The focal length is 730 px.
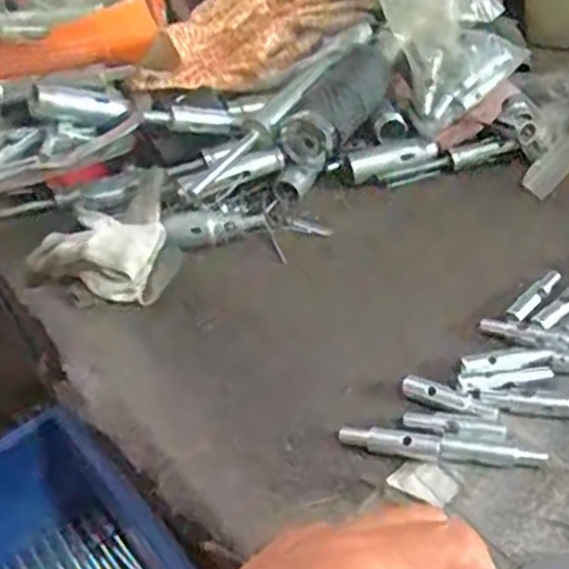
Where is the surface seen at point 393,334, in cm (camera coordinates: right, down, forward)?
(6.5, 3.0, 43.5)

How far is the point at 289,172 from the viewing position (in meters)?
0.538

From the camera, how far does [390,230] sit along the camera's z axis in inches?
20.14

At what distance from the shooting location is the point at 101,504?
0.676 meters

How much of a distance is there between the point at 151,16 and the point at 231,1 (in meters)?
0.065

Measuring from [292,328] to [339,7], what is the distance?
294 mm

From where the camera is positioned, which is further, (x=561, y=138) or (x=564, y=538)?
(x=561, y=138)

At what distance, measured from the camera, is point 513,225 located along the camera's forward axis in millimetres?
497

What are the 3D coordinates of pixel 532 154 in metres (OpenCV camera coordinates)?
(0.186, -0.098, 0.535)

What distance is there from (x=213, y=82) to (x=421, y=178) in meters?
0.181

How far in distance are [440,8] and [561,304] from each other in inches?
11.10

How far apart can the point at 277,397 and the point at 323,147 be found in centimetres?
20.3

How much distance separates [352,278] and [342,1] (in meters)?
0.259

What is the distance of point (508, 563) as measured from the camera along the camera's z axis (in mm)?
311

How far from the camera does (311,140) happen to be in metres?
0.527

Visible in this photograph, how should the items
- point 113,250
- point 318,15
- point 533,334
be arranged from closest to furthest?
point 533,334 < point 113,250 < point 318,15

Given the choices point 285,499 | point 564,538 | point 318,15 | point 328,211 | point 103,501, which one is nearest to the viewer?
point 564,538

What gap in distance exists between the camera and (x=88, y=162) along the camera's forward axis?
0.534 m

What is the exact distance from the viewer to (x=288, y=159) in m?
0.538

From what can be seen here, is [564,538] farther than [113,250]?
No

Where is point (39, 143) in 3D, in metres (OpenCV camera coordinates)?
(-0.176, -0.102, 0.539)

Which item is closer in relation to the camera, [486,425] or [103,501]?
[486,425]

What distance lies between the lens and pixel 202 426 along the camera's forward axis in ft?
1.292
